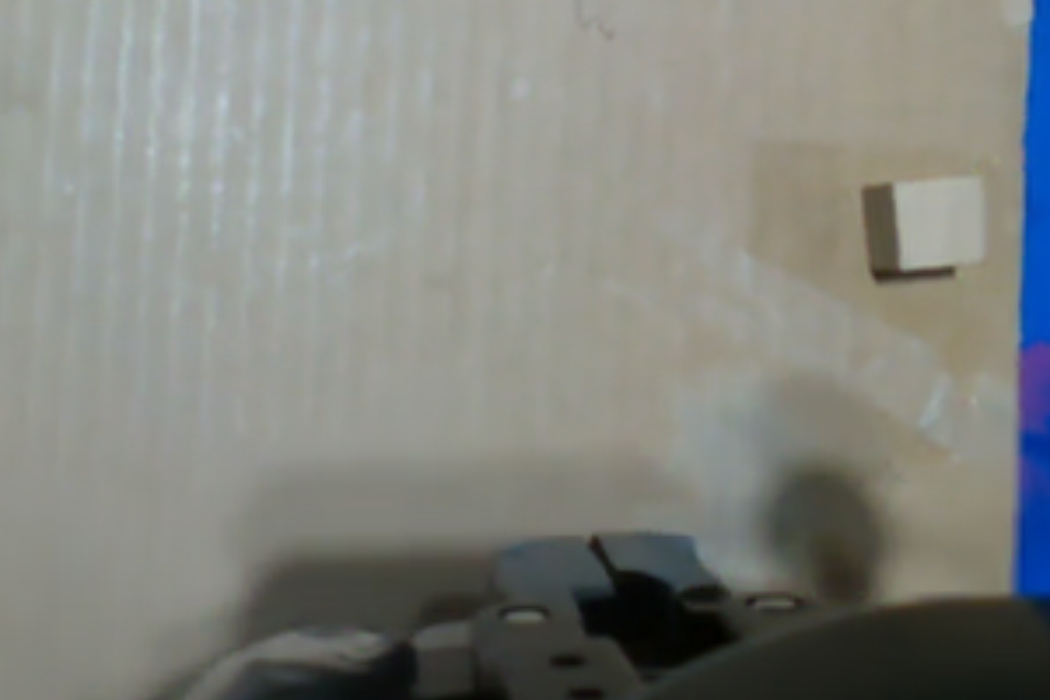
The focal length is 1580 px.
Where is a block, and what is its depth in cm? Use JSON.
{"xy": [922, 215], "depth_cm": 35.1}
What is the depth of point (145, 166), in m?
0.367
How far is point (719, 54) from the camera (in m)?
0.374
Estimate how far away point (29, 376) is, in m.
0.364
